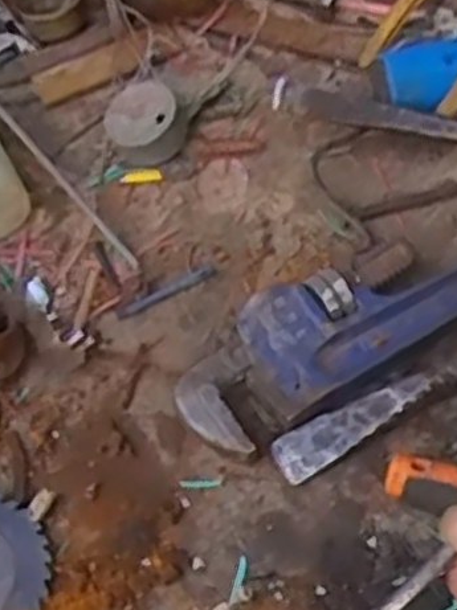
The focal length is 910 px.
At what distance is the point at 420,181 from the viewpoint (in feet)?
2.166

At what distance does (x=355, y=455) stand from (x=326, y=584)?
83 mm

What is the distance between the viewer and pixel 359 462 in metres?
0.555

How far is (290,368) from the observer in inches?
22.13

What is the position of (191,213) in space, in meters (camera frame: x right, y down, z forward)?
(-0.025, -0.061, 0.657)

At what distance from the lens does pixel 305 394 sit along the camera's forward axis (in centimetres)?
55.5

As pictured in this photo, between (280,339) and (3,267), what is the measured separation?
206 millimetres

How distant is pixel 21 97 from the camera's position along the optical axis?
0.725m

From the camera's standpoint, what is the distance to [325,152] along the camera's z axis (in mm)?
668

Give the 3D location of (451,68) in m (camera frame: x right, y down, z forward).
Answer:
(0.152, -0.157, 0.649)

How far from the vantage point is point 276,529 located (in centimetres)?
54.0

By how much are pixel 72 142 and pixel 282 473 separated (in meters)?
0.300

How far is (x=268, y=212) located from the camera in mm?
655

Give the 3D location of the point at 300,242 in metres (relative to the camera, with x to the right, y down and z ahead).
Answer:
(0.049, -0.041, 0.641)

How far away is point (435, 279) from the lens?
58.8 cm

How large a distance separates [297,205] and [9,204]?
0.193m

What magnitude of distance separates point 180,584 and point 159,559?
21 millimetres
